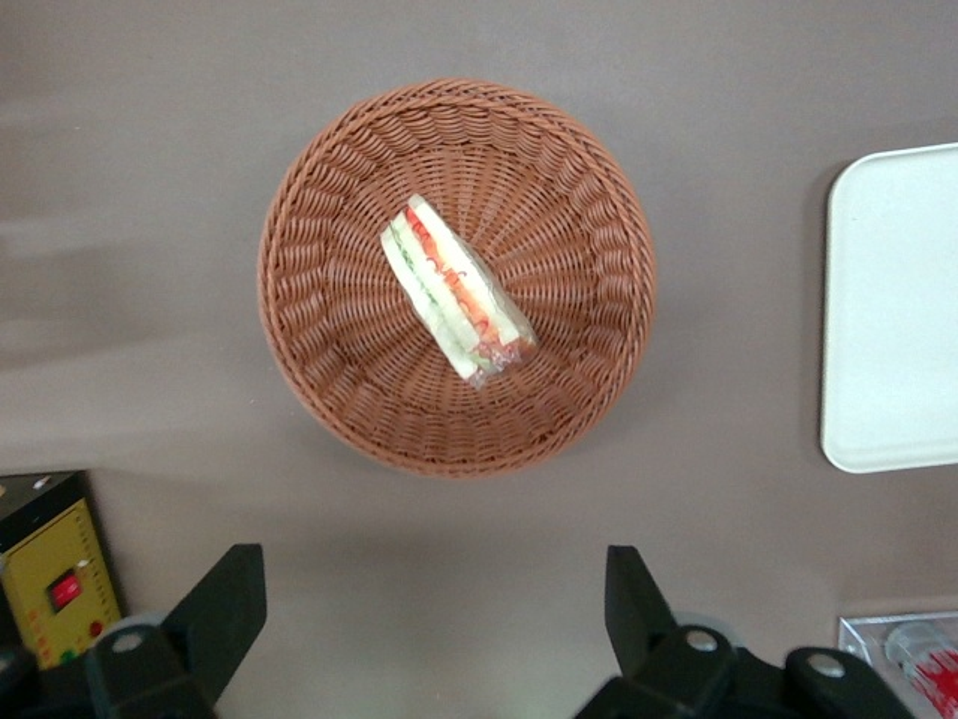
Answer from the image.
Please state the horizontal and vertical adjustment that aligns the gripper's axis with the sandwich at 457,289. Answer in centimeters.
0.3cm to the left / 6.6cm up

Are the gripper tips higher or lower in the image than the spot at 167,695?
higher

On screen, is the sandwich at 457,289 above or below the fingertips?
above

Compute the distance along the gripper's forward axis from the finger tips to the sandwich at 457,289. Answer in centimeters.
23.1cm

